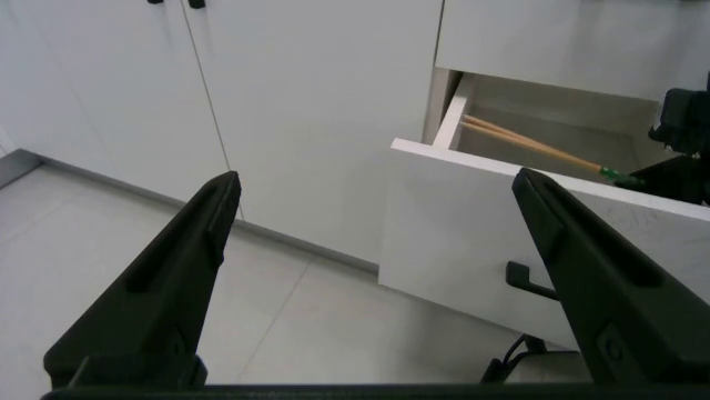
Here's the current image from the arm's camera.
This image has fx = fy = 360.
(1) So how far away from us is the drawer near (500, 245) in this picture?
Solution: 352 mm.
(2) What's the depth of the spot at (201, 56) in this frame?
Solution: 580 mm.
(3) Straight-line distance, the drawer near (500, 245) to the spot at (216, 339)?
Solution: 620 mm.
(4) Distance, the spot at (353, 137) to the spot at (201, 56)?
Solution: 281 mm.
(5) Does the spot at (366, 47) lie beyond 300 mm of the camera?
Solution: Yes.
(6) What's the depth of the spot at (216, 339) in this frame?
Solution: 737 mm.
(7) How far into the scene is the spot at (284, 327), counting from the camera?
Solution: 752 mm.
